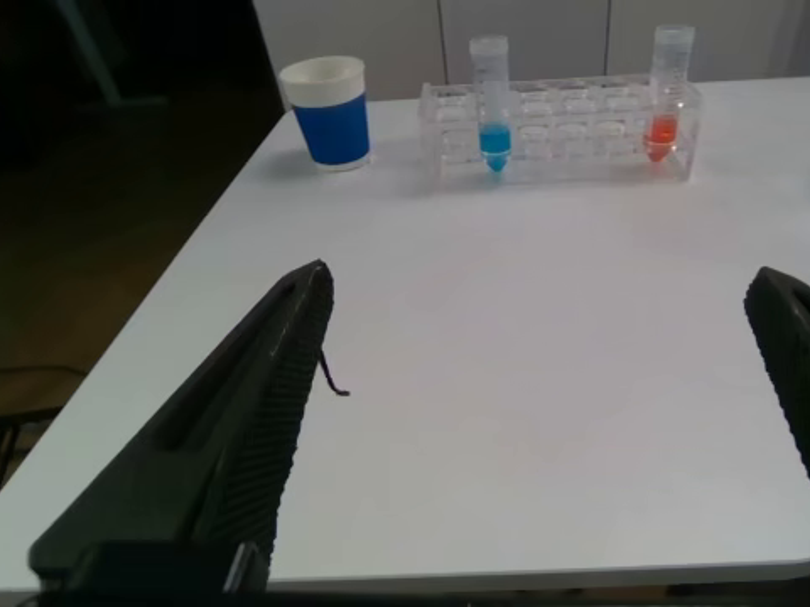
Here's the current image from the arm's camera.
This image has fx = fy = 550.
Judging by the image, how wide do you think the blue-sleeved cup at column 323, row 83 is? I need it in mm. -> 65 mm
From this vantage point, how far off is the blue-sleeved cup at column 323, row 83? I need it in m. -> 0.48 m
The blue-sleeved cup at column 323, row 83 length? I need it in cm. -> 11 cm
